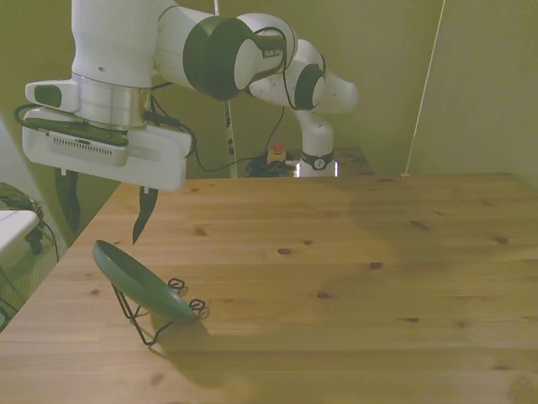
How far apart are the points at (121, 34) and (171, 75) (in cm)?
8.5
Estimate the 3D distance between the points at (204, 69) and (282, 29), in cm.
31.4
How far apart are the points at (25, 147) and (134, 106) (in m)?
0.156
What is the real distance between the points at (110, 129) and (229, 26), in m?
0.186
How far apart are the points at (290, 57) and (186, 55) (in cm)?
35.3
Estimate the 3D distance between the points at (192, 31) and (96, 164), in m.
0.205
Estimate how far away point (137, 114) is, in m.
0.394
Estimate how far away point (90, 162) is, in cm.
41.9
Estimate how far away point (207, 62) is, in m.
0.377
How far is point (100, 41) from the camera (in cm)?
34.1
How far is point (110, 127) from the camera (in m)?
0.392
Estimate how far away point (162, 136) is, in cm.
40.7
